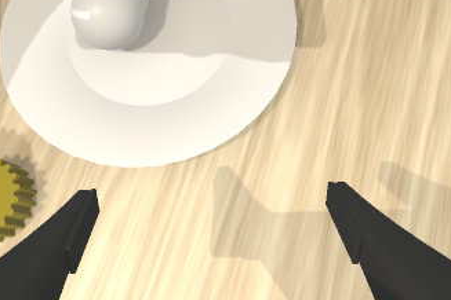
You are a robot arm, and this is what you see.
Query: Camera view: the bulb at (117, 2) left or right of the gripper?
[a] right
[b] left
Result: b
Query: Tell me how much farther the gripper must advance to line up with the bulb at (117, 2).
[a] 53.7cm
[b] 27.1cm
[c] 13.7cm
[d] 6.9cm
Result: c
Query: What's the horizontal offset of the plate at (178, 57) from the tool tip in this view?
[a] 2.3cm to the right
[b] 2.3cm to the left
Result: b
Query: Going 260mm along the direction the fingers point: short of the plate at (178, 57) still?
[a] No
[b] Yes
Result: a
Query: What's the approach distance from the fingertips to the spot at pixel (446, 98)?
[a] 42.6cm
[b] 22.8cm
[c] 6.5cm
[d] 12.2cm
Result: d
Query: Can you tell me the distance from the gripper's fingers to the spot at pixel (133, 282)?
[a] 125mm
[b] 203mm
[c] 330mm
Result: a
